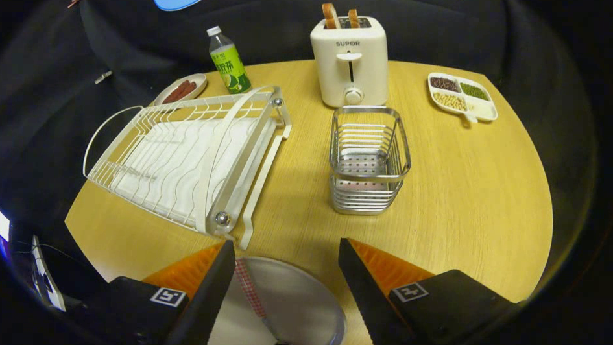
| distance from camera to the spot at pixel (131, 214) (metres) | 0.299 |
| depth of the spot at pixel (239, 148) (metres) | 0.342 |
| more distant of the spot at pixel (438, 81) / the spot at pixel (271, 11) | spot at pixel (271, 11) |
